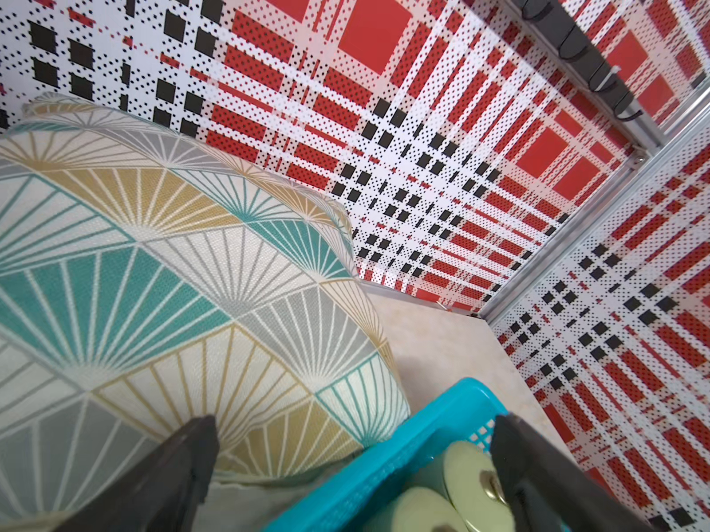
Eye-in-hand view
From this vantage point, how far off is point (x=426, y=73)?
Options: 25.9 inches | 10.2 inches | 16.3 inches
16.3 inches
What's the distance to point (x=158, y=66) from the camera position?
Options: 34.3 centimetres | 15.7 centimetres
34.3 centimetres
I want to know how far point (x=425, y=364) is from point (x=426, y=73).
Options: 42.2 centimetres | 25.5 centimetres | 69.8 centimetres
42.2 centimetres
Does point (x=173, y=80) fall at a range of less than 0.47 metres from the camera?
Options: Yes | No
Yes
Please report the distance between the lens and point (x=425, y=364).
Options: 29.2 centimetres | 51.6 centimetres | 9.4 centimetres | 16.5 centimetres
51.6 centimetres
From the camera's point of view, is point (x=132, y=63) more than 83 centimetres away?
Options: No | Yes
No
